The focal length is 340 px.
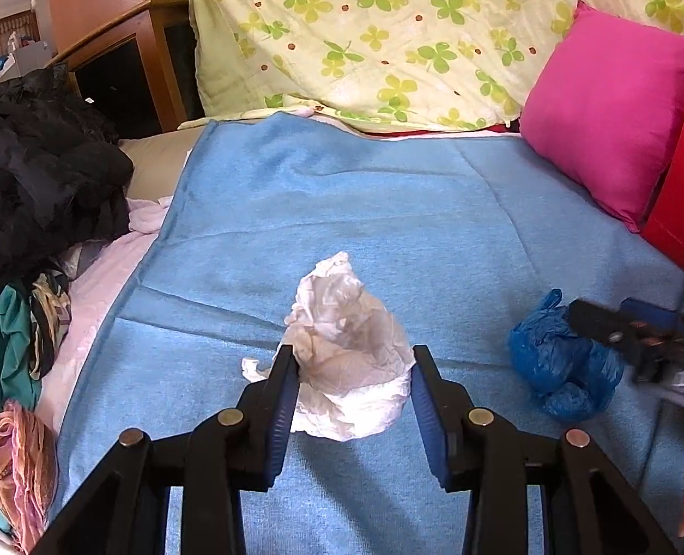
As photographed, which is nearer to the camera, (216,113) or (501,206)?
(501,206)

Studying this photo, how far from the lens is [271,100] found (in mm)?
829

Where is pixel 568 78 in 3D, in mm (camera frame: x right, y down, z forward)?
(386, -339, 399)

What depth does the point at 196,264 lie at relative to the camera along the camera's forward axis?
41.2cm

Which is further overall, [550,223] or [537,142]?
[537,142]

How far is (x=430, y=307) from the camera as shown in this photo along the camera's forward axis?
1.034 ft

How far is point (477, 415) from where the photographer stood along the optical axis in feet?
0.246

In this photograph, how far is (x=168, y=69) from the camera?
2.183ft

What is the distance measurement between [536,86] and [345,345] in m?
0.654

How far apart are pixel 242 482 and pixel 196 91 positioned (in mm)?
1073

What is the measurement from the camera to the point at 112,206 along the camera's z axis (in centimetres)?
51.6

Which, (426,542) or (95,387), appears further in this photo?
(95,387)

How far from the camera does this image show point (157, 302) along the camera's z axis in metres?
0.368

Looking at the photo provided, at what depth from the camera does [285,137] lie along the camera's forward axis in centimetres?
55.1

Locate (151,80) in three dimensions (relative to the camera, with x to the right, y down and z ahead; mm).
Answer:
(-507, -515, 664)

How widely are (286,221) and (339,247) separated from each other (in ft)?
0.342

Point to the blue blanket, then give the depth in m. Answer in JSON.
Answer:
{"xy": [351, 200], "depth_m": 0.474}

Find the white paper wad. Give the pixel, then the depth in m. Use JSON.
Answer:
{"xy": [351, 364], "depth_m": 0.118}

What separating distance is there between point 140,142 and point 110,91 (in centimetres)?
24.4
